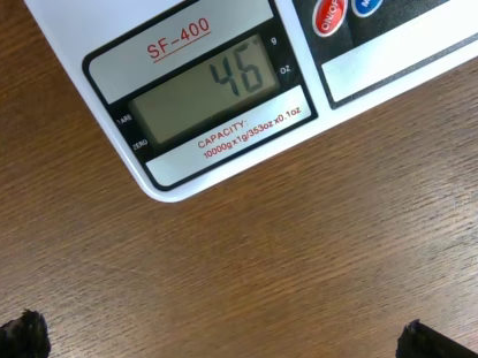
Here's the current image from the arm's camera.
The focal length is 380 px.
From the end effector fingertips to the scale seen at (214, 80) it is 3 in.
